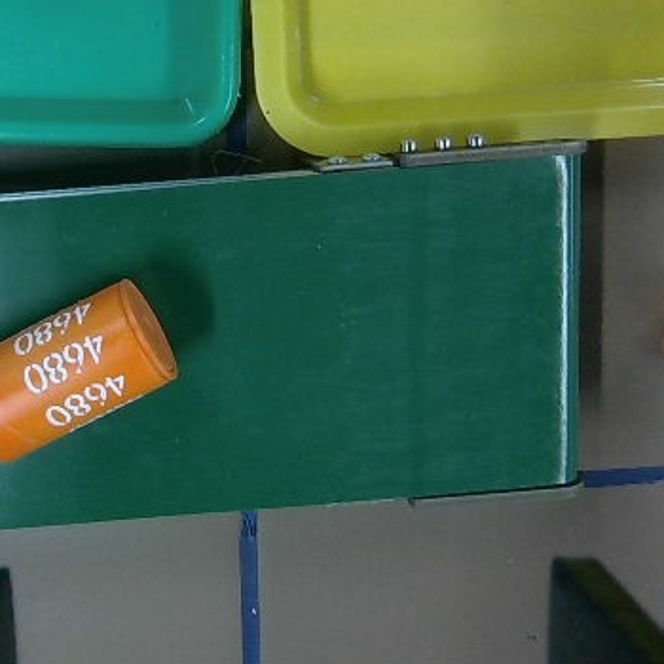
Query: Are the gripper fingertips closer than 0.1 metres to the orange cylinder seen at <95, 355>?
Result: no
